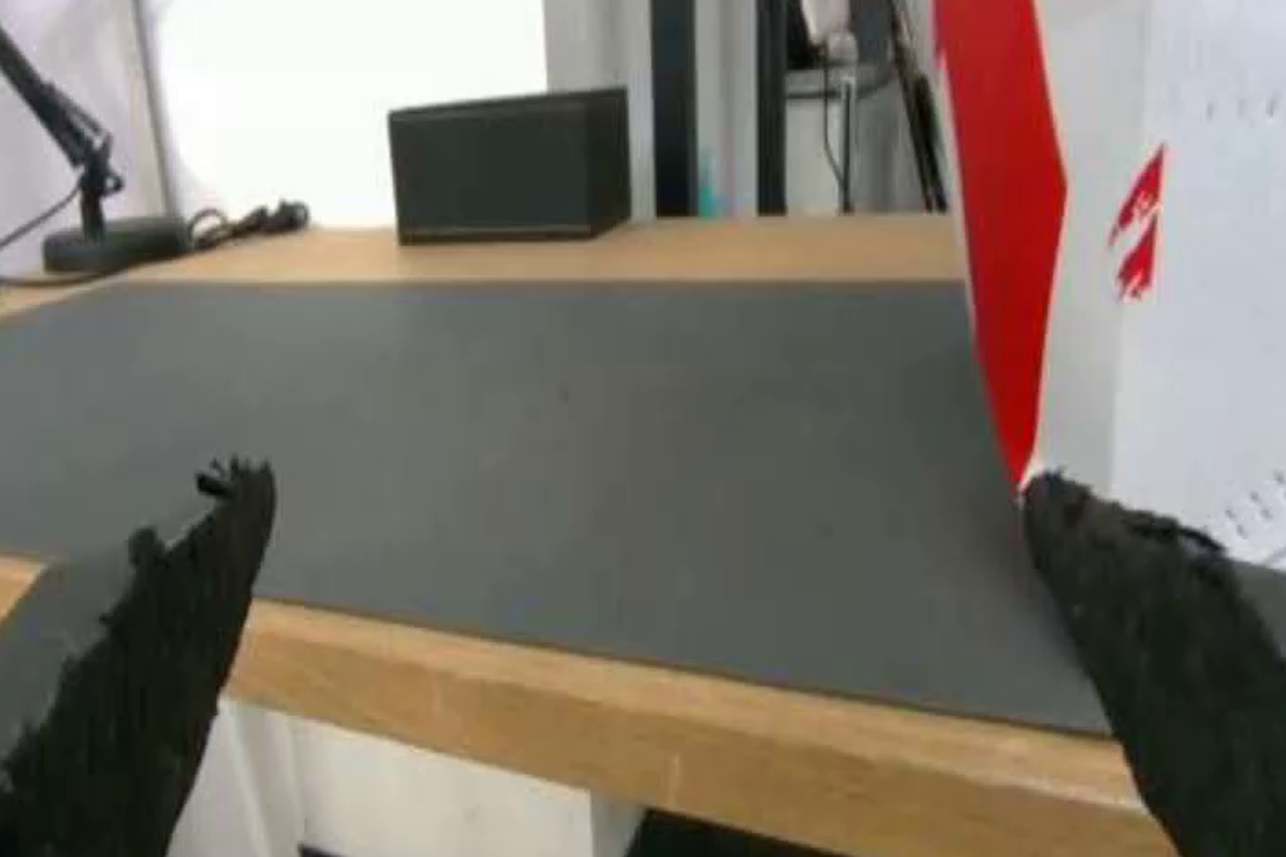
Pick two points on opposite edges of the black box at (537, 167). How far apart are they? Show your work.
Physical size: about 22.4 cm
Edges: (393, 180), (627, 160)
Size in the image = sqrt((627 - 393)^2 + (180 - 160)^2) = 235 px
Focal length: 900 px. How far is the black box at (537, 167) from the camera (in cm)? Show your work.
Distance = focal length * physical size / size in the image = 900 * 22.4 / 235 = 85.8 cm
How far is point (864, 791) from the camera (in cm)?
22.2
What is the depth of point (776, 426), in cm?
39.6
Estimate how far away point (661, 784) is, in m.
0.248
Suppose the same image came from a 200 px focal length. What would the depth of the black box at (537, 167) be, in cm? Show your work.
Distance = focal length * physical size / size in the image = 200 * 22.4 / 235 = 19.1 cm
